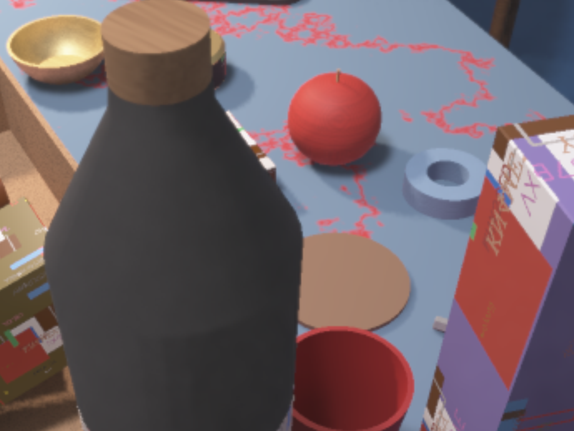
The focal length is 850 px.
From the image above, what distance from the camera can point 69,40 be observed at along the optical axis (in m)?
0.81

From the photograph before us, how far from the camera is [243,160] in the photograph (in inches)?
10.16

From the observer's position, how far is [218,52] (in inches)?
29.96

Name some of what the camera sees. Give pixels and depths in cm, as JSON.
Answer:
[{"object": "bottle", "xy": [180, 330], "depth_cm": 25.2}, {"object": "cup", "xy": [343, 398], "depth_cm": 46.6}, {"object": "coaster", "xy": [350, 283], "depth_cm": 59.2}]

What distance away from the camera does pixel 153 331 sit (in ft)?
0.82

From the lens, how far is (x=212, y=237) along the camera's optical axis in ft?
0.82

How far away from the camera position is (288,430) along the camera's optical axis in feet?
1.11

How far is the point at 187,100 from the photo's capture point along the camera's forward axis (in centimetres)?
23.5

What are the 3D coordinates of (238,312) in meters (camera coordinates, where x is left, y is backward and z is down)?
(0.015, -0.257, 0.029)

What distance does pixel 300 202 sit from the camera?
663mm
